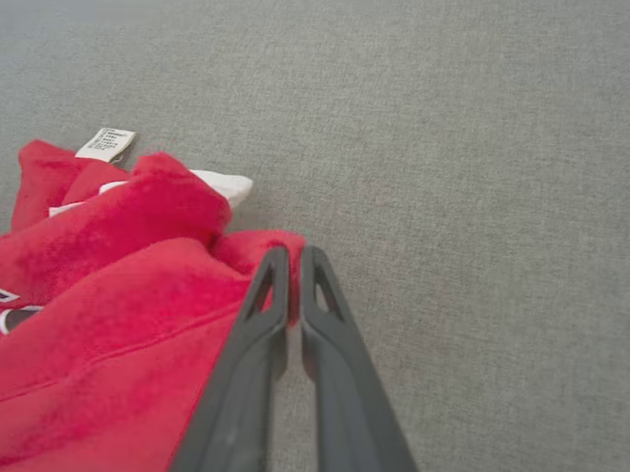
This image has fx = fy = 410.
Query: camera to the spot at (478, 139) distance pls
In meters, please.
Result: Maybe 0.209m.
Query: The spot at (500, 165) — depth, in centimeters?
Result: The spot at (500, 165) sits about 20.1cm away.
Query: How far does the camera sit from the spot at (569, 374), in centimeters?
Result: Estimated at 16.8cm.
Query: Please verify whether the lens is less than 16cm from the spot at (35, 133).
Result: no
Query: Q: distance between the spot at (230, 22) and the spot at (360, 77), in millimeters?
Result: It comes to 115mm.
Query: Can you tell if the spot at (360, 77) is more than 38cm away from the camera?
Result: no
